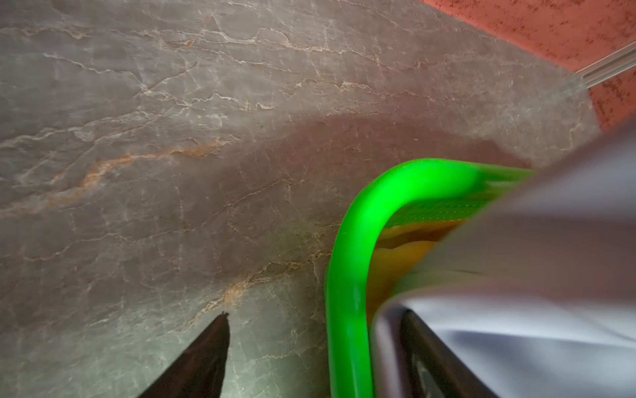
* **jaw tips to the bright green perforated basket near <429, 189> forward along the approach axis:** 0.040 meters
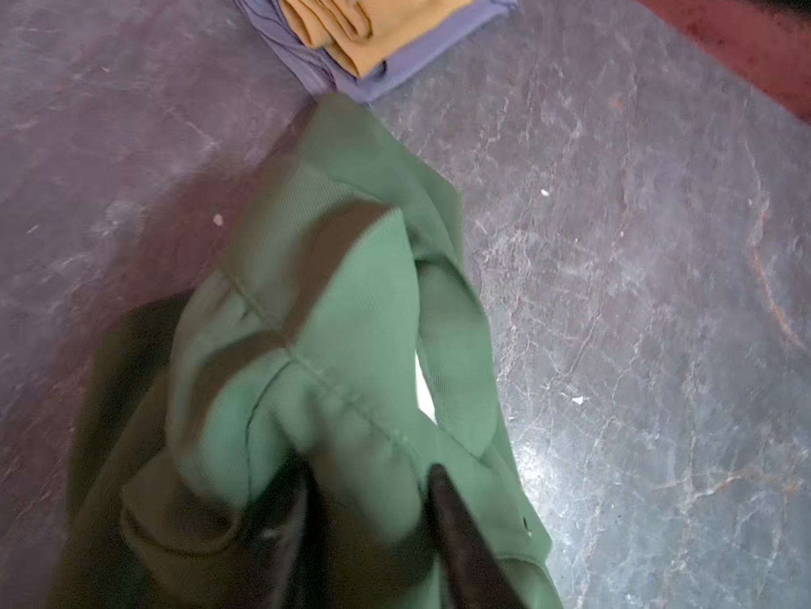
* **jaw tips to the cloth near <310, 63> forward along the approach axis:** 0.257 meters
